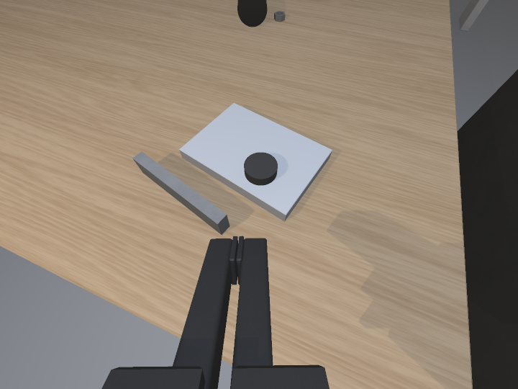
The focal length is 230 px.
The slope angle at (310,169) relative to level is 0°.
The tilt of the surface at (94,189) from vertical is 90°.
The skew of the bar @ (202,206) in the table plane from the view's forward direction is 52°.
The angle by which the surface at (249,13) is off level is 90°.
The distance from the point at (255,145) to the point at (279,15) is 11.2 inches.
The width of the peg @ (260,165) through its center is 1.1 inches.
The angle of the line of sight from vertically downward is 31°.
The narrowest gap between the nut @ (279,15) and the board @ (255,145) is 8.9 inches.
